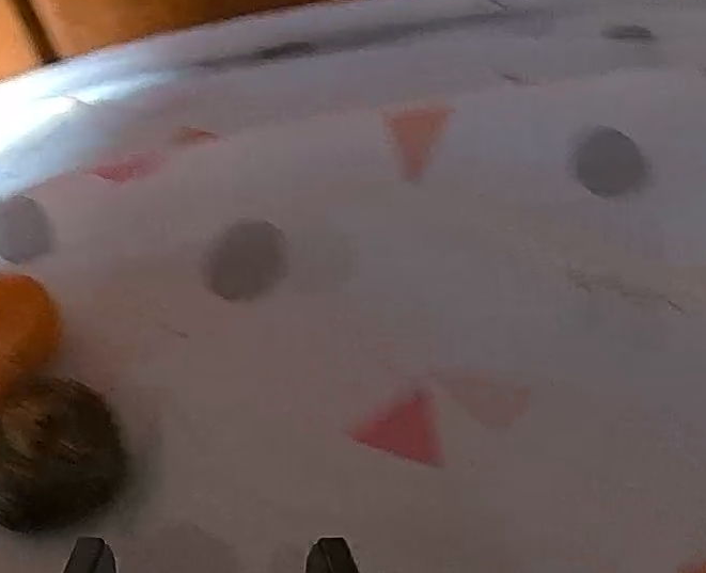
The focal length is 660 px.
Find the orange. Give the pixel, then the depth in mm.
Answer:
[5, 318], 180 mm

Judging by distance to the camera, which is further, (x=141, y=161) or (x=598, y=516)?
(x=141, y=161)

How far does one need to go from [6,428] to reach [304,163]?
0.136m

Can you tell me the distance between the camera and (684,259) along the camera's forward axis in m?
0.200

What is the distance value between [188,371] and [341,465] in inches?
2.31

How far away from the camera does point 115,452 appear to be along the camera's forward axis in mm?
158

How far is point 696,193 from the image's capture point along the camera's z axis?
0.703ft

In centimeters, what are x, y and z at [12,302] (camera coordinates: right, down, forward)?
(-10.4, 0.3, 18.4)

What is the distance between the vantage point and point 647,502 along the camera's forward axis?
0.144m

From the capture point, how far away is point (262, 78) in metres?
0.319

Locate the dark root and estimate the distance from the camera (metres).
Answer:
[43,452], 0.147 metres

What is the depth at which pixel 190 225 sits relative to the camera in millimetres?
231

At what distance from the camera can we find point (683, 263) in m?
0.199

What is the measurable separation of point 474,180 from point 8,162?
239 mm

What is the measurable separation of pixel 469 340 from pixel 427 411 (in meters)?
0.027

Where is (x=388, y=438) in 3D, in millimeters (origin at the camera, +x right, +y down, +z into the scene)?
(10, 39, 168)

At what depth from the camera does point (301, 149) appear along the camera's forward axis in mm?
235

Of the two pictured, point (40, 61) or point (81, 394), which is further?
point (40, 61)

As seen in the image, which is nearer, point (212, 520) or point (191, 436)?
point (212, 520)
